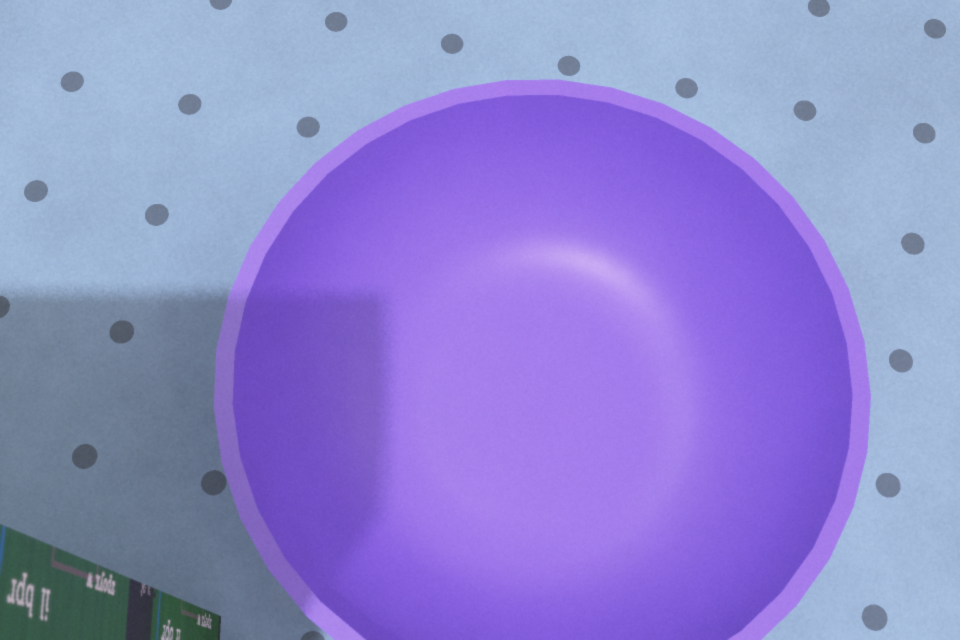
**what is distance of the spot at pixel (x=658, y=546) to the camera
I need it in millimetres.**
221 millimeters.

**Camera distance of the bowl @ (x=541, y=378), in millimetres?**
232 millimeters.

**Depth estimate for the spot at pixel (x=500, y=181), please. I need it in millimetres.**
233 millimeters.

